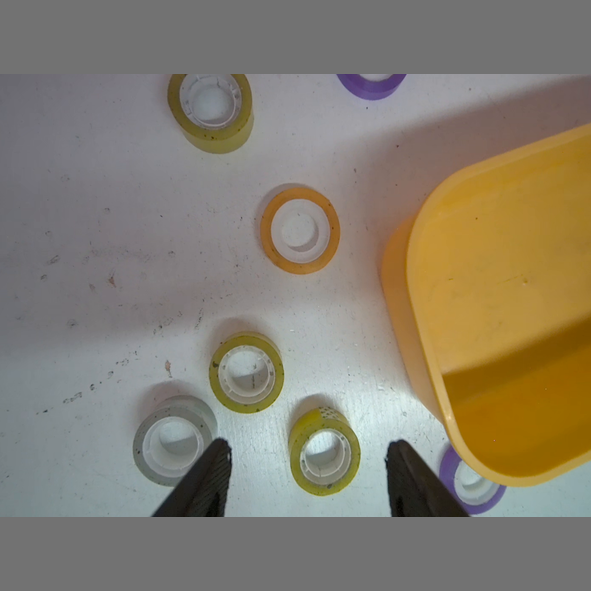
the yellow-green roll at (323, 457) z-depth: 206 millimeters
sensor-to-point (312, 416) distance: 192 millimeters
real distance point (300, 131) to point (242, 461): 217 millimeters
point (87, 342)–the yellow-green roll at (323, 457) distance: 174 millimeters
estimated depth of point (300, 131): 195 millimeters
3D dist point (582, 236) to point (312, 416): 247 millimeters
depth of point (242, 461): 199 millimeters
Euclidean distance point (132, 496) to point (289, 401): 117 millimeters
